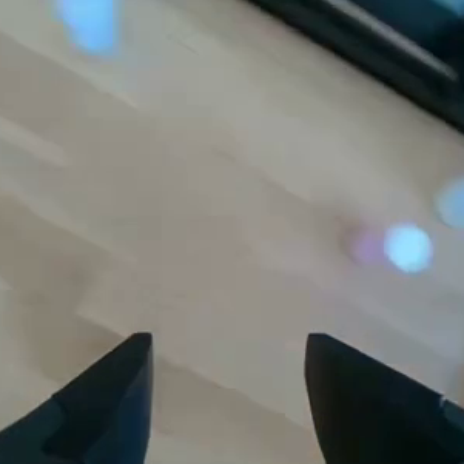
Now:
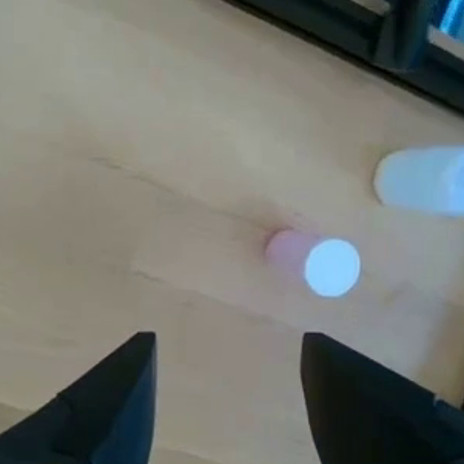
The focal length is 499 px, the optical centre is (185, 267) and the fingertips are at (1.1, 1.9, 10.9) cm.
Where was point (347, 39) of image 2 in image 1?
[427, 96]
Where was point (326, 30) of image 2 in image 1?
[413, 88]
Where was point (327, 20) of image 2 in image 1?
[415, 82]
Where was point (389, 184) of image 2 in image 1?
[448, 205]
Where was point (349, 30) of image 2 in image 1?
[429, 90]
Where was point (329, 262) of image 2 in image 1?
[396, 259]
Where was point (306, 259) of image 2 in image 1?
[377, 254]
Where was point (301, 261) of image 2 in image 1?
[373, 255]
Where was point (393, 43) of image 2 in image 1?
[459, 102]
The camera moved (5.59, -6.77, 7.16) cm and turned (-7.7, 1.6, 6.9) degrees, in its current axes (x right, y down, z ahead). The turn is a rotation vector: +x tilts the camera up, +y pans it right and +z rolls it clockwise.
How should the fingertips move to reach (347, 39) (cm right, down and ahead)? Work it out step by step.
In image 1: (427, 96)
Lens distortion: small
With the camera's turn undone = (427, 96) rotated by (7.7, -1.6, -6.9) degrees = (397, -9)
Shift in x = 397 - 347 = 50 px
Pixels from centre = 397 - 185 = 212 px
Depth = (focal length * move right - pixels from centre * move ahead) / shift = (499 * 5.59 - 212 * 7.16) / 50 = (2789.41 - 1517.92) / 50 = 1271.49 / 50 = 25.4 cm
Right of the camera ≈ 8.4 cm
Down from the camera ≈ -11.7 cm
From the fingertips = (right, down, depth) - fingertips = (8.4, -11.7, 25.4) - (1.1, 1.9, 10.9) = (7.3, -13.6, 14.5) cm
Between the fingers? no
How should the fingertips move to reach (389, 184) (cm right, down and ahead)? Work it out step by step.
In image 1: (448, 205)
Lens distortion: small
With the camera's turn undone = (448, 205) rotated by (7.7, -1.6, -6.9) degrees = (425, 106)
Shift in y = 106 - 184 = -78 px
Pixels from centre = 106 - 267 = -161 px
Depth = (focal length * move down - pixels from centre * move ahead) / shift = (499 * (-6.77) - (-161) * 7.16) / (-78) = (-3378.23 - (-1152.76)) / (-78) = -2225.47 / (-78) = 28.5 cm
Right of the camera = (x - centre x) * depth / focal length = (389 - 185) * 28.5 / 499 = 11.7 cm
Down from the camera = (y - centre y) * depth / focal length = (184 - 267) * 28.5 / 499 = -4.7 cm
From the fingertips = (right, down, depth) - fingertips = (11.7, -4.7, 28.5) - (1.1, 1.9, 10.9) = (10.6, -6.6, 17.6) cm
Between the fingers? no
